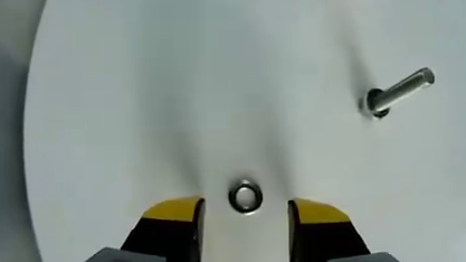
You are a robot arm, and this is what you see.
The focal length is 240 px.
### Relative to the washer, tell me if the small bolt is right or left in the image.
right

### Is the washer narrower than 3 centimeters or not? True or false?
true

### Vertically in the image, from the washer to the small bolt: up or down?
up

